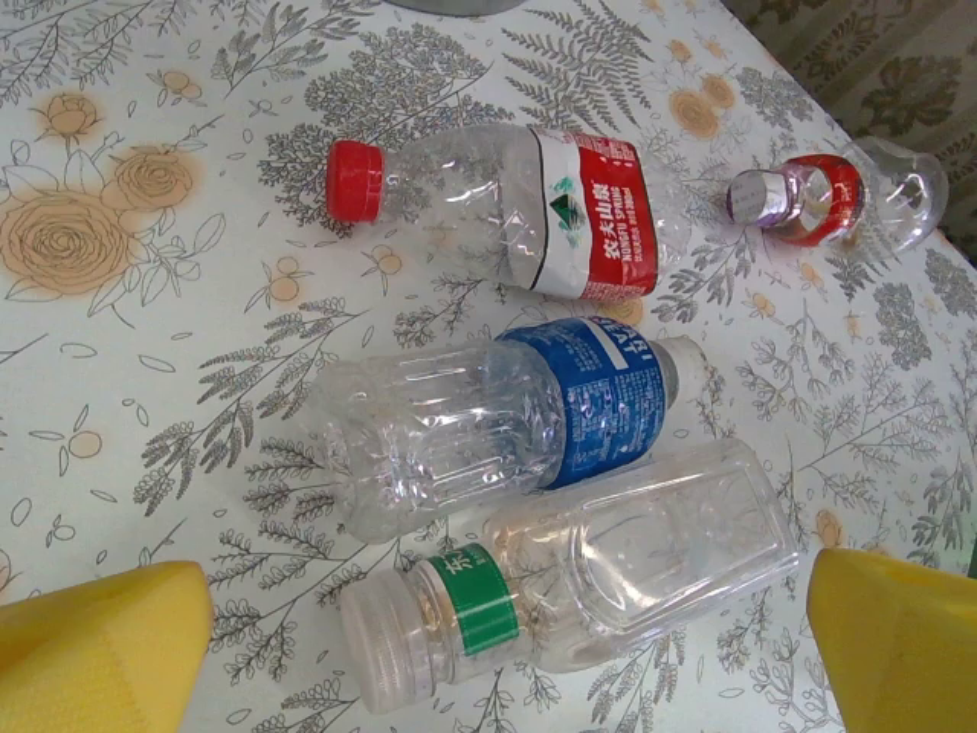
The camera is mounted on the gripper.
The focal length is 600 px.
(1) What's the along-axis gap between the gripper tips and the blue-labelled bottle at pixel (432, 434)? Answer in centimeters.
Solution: Roughly 8.4 centimeters
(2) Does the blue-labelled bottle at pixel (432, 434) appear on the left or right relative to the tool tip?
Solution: Left
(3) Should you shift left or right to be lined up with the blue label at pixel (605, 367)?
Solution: Right
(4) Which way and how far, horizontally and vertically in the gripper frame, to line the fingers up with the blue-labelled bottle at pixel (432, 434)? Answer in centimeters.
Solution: Left by 2.1 centimeters and down by 2.5 centimeters
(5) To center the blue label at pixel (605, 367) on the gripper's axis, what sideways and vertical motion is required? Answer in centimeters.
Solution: Right by 3.7 centimeters and down by 2.0 centimeters
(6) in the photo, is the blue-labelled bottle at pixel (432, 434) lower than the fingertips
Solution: No
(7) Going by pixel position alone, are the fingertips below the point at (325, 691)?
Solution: No
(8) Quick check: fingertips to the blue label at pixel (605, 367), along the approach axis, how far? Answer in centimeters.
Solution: Roughly 12.1 centimeters
